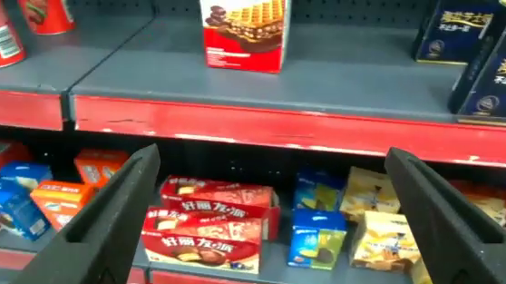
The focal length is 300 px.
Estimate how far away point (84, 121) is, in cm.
35.6
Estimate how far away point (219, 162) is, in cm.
80.0
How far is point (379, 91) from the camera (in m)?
0.357
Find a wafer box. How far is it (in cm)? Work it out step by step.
Location: (244, 34)
Edge pixels: (204, 36), (286, 36)
Size in pixels = 286 - 204 = 82 px
Real size ≈ 10.2 cm
Depth = focal length × real size / size in pixels = 300 × 10.2 / 82 = 37.3 cm
